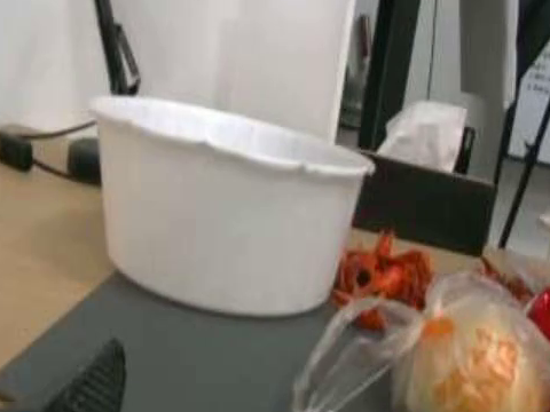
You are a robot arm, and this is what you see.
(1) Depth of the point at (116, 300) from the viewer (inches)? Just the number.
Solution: 14.5
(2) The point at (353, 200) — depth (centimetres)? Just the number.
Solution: 40.9
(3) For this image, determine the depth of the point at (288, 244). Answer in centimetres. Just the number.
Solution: 37.8
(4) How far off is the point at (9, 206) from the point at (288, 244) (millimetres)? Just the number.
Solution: 286
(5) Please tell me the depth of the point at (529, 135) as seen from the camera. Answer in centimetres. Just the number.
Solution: 250.5
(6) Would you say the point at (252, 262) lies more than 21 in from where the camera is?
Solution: No.
